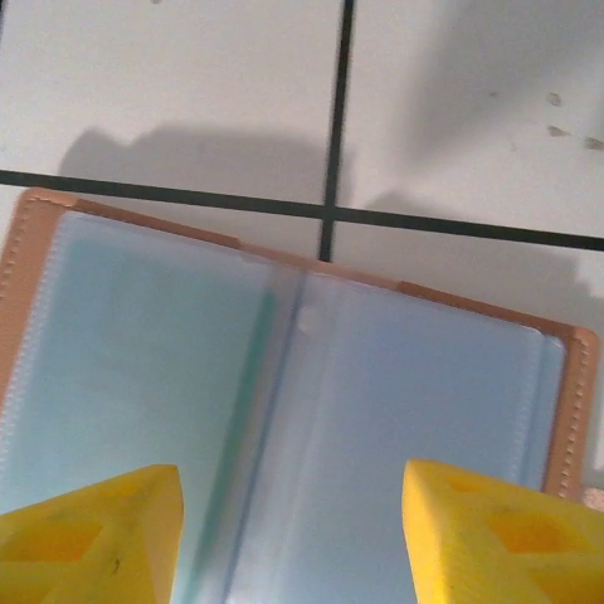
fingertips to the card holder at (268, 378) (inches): 1.4
